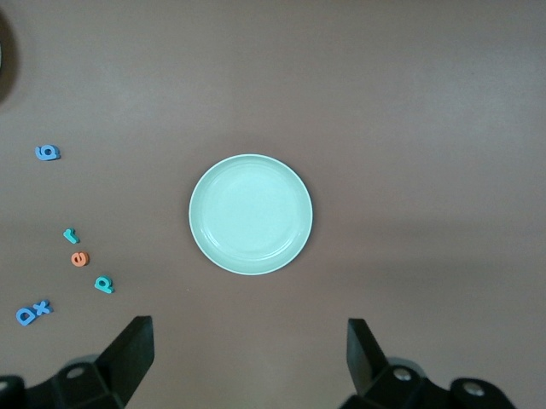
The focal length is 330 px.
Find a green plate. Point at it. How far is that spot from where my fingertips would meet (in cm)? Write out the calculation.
Where the fingertips would meet: pixel (253, 325), depth ≈ 16.4 cm
Green plate: pixel (251, 209), depth ≈ 54.9 cm
Ahead = object depth − fingertip depth = 54.9 − 16.4 = 38.5 cm
Right of the fingertips ≈ -2.9 cm
Down from the fingertips ≈ -5.4 cm
Total distance = √(ahead² + right² + down²) = √(38.5² + (-2.9)² + (-5.4)²) = 39.0 cm
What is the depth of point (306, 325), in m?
0.588
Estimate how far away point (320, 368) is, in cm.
60.2
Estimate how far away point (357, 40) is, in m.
0.508
